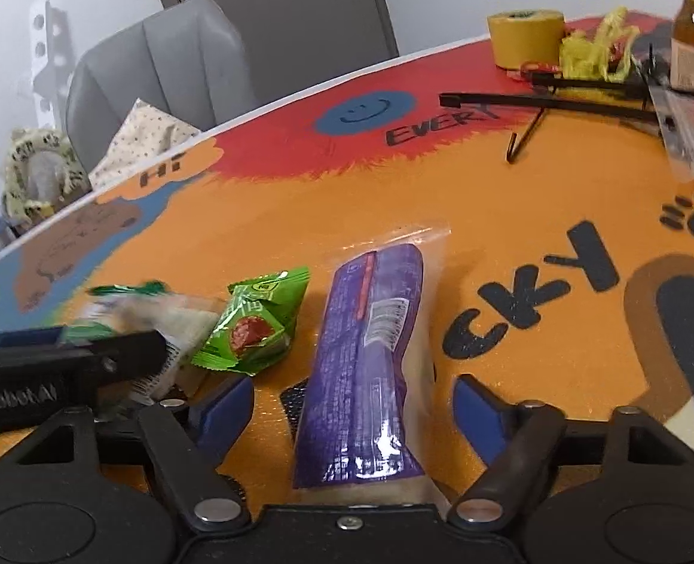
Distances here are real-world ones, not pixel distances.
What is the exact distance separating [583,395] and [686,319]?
0.213ft

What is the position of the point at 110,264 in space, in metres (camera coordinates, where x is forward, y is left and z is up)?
(0.328, 0.192, 0.014)

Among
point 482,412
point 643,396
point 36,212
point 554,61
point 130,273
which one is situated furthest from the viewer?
point 36,212

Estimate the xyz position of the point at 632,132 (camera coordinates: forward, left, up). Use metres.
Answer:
(0.263, -0.207, 0.107)

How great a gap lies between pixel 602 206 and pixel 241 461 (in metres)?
0.226

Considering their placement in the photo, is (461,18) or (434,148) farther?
(461,18)

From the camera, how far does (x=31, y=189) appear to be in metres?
1.437

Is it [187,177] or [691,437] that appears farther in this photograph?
[187,177]

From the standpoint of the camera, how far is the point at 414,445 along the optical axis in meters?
0.121

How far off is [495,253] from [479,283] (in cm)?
2.2

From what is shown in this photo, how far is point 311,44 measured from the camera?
175.9cm

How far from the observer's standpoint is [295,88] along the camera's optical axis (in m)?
1.862

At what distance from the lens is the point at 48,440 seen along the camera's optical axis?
7.3 centimetres

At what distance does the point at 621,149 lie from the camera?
25.2cm

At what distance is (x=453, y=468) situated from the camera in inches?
5.76

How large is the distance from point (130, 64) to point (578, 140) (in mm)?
1008

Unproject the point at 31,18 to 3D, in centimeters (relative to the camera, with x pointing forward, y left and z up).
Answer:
(124.1, 129.2, 106.9)

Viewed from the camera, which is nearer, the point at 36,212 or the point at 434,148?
the point at 434,148

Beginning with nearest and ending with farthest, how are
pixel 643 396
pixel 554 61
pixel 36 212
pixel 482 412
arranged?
pixel 482 412, pixel 643 396, pixel 554 61, pixel 36 212

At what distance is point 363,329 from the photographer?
0.149m

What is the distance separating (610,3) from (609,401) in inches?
33.44

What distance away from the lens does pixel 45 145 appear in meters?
1.320

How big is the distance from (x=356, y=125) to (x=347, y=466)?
1.056 ft
